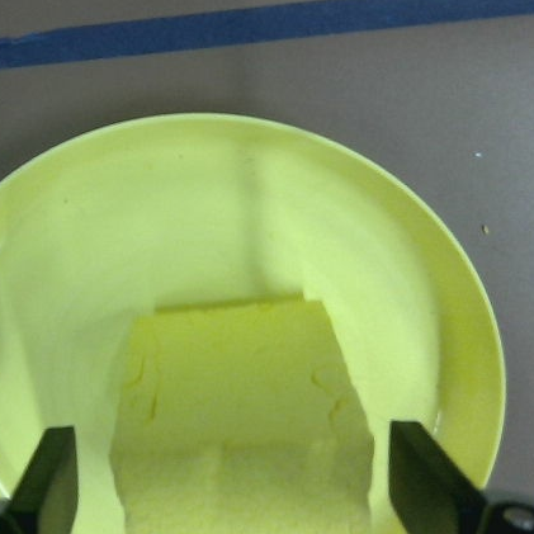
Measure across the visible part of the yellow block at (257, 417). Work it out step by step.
Real span ≈ 6.1 cm
Opposite edges: (118, 417), (364, 417)
Span in the image = 364 - 118 = 246 px
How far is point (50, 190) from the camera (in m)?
0.18
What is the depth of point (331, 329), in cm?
17.3
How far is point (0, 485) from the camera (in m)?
0.20
